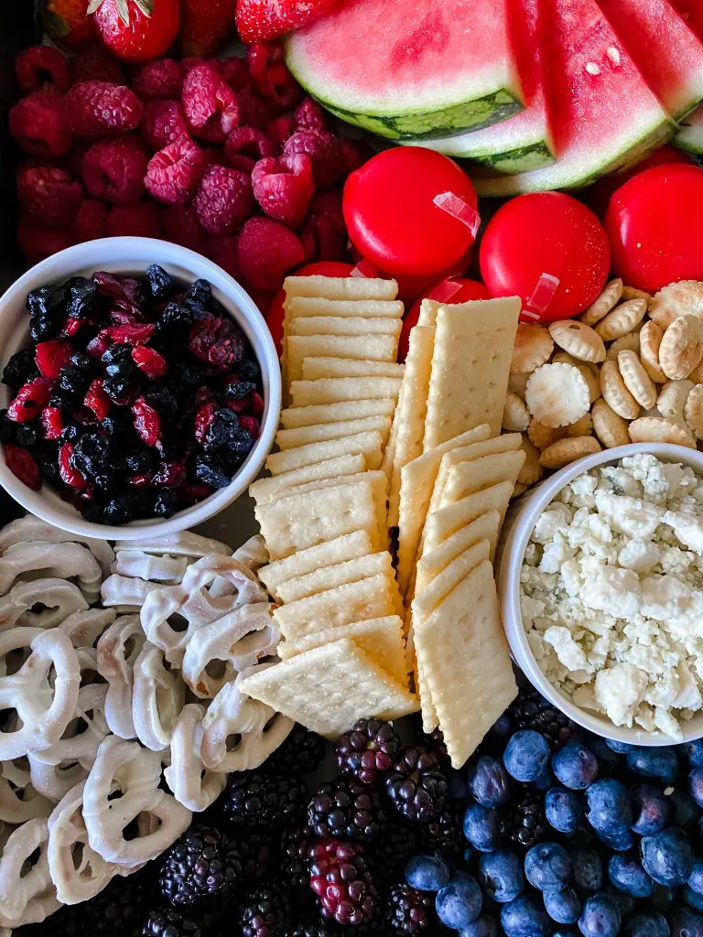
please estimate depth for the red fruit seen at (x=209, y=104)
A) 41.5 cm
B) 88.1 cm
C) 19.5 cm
A
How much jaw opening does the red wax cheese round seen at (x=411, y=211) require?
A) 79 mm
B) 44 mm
B
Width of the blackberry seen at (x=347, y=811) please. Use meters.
0.017 m
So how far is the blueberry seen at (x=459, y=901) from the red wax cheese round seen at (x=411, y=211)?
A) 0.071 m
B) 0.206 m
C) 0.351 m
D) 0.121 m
B
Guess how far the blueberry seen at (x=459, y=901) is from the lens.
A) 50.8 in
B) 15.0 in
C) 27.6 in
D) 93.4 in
B
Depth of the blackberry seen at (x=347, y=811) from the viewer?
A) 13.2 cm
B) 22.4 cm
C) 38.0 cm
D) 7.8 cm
C
